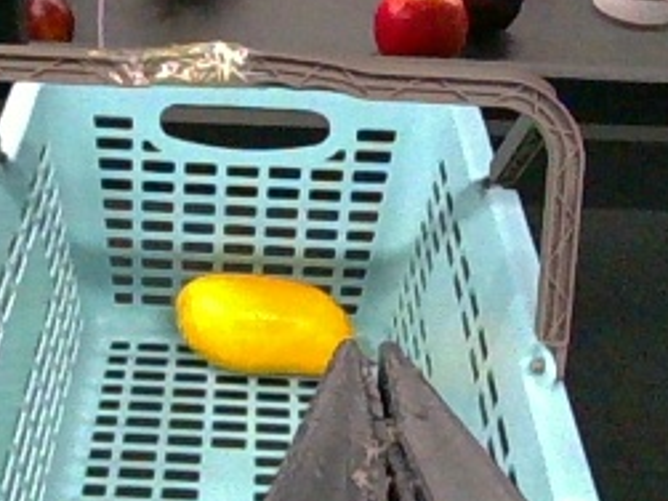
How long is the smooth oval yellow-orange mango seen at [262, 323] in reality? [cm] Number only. 12.0
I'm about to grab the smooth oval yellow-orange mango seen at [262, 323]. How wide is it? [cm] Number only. 6.6
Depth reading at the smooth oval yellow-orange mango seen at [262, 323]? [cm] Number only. 70.1
